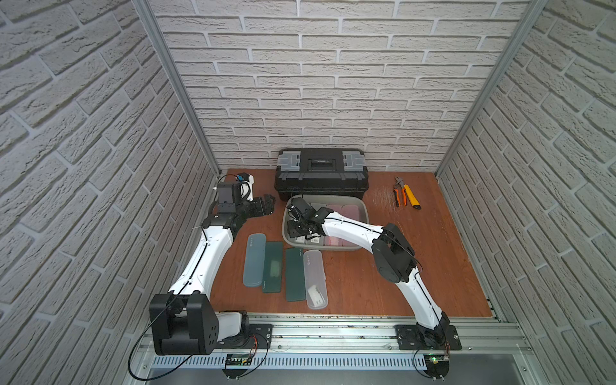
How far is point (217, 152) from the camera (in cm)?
117.8
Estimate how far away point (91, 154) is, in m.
0.56
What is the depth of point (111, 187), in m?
0.62
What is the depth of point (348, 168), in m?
1.01
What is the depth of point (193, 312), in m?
0.40
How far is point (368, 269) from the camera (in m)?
0.91
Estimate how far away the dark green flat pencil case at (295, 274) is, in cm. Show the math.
Edges: (294, 248), (296, 301)
Real size ≈ 19.7 cm
Size in pixels = √((296 - 294)² + (301 - 248)²) = 53 px
Focal length ≈ 230 px
Distance from the camera = focal length × real size / size in pixels = 230 × 19.7 / 53 = 85.5 cm
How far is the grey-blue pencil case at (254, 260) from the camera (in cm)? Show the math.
Edges: (253, 287), (255, 233)
Real size ≈ 21.9 cm
Size in pixels = √((255 - 253)² + (287 - 233)²) = 54 px
Distance from the camera = focal length × real size / size in pixels = 230 × 21.9 / 54 = 93.3 cm
